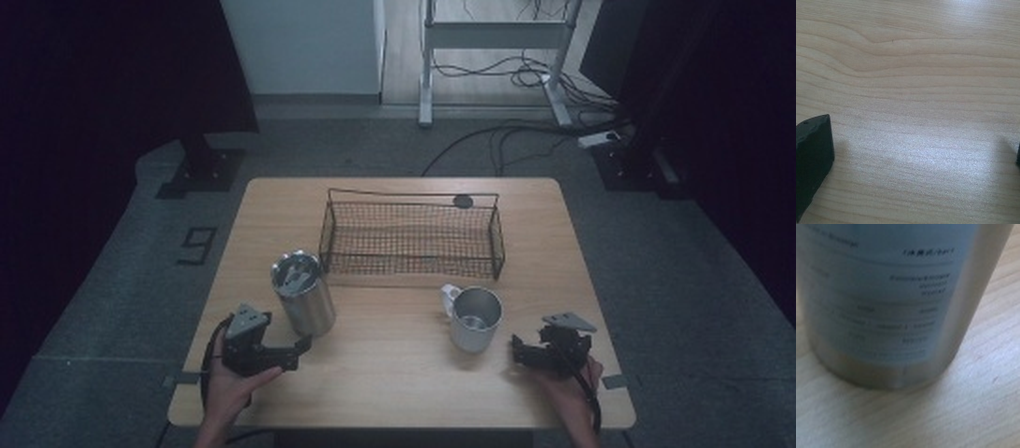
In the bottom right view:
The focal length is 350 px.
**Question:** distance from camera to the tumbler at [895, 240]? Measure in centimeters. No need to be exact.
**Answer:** roughly 9 cm

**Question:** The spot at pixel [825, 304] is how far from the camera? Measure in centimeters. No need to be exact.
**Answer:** roughly 13 cm

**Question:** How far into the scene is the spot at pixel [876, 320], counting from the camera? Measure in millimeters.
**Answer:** roughly 123 mm

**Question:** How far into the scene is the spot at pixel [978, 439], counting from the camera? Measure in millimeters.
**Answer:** roughly 169 mm

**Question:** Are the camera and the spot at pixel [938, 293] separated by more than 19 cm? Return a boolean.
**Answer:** false

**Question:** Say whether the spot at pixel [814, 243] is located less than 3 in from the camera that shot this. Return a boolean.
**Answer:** false

